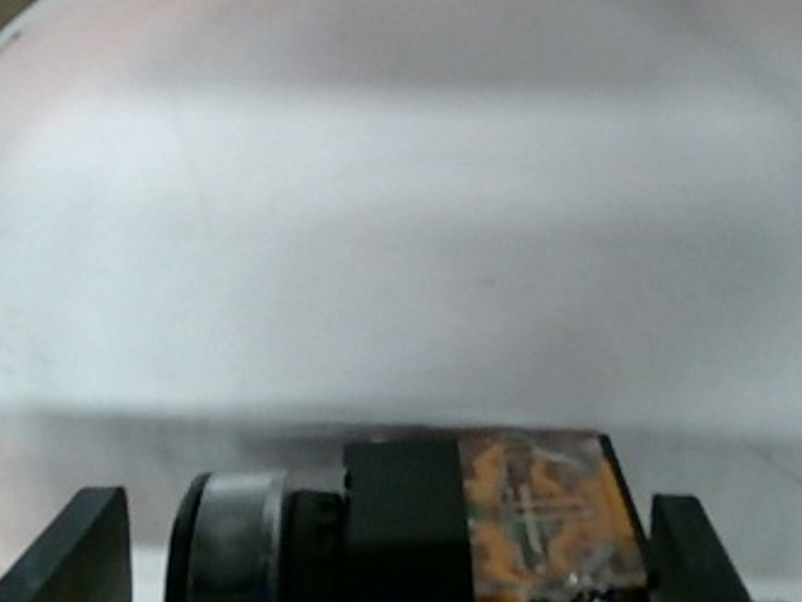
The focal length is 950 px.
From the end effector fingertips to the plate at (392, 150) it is 0.068 m.
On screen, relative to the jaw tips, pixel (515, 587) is lower.
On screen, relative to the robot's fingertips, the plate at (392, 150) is higher.
